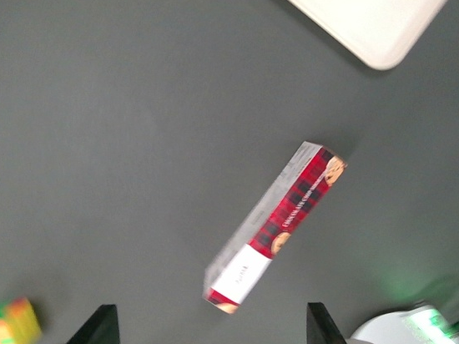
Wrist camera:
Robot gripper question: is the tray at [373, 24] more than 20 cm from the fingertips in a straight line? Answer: yes
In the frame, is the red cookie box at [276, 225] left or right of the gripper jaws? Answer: right
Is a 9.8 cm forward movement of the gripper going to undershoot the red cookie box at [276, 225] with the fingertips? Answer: yes
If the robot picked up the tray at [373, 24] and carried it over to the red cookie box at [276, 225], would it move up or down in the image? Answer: down
